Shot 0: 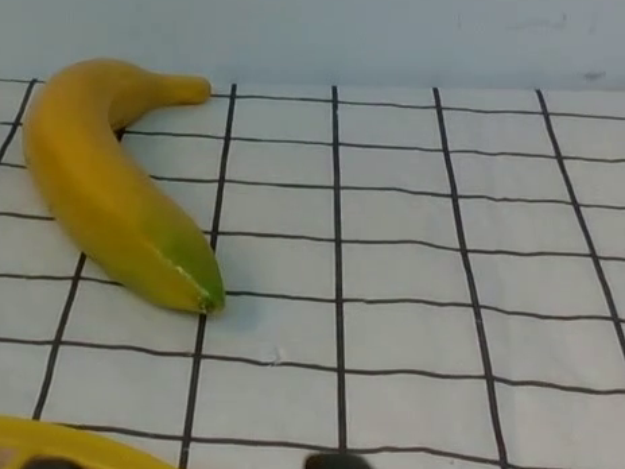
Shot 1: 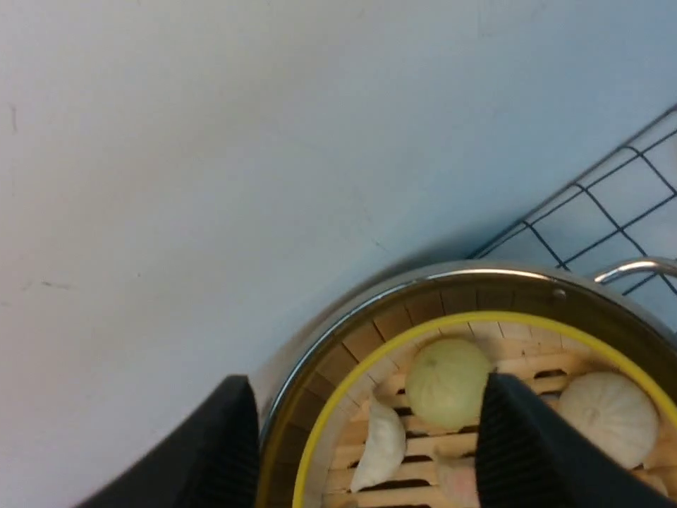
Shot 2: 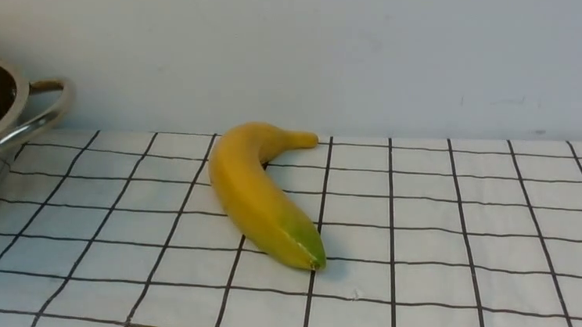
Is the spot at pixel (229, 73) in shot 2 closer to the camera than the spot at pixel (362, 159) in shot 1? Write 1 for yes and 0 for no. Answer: 0
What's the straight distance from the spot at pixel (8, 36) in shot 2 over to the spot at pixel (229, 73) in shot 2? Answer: 171 millimeters.
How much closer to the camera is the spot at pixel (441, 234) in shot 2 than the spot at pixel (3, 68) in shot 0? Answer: 112 millimeters.
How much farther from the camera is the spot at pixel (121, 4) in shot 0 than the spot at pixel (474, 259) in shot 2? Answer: 120 millimeters.
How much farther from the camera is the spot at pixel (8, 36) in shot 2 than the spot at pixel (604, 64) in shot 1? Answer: 234 millimeters.
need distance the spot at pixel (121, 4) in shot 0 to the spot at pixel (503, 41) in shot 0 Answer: 175 millimeters.
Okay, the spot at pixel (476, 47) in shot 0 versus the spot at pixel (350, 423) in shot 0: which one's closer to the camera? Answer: The spot at pixel (350, 423) in shot 0.
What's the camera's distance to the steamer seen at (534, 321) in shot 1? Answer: 325 millimeters.
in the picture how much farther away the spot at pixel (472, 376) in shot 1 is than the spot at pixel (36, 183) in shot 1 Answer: 140 millimeters.
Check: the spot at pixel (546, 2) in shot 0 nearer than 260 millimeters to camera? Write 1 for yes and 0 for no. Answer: 0
